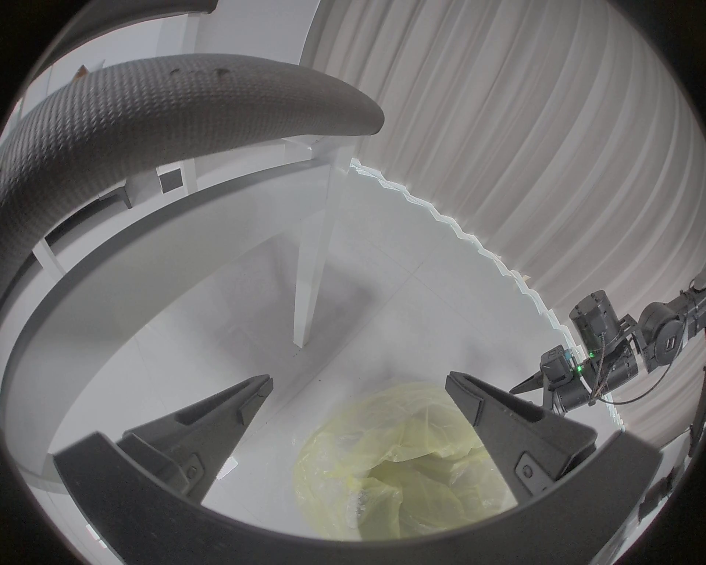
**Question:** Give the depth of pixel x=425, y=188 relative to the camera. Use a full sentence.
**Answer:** Relative to the camera, pixel x=425, y=188 sits at a depth of 114.4 cm.

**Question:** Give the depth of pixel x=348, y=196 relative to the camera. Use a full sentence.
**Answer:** Relative to the camera, pixel x=348, y=196 sits at a depth of 96.6 cm.

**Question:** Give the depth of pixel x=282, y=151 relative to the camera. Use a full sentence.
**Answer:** Relative to the camera, pixel x=282, y=151 sits at a depth of 120.3 cm.

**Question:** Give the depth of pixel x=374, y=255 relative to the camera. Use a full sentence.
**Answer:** Relative to the camera, pixel x=374, y=255 sits at a depth of 70.9 cm.

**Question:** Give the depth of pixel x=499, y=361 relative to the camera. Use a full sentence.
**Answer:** Relative to the camera, pixel x=499, y=361 sits at a depth of 56.2 cm.

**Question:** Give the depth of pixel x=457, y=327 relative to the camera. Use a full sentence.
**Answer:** Relative to the camera, pixel x=457, y=327 sits at a depth of 60.3 cm.

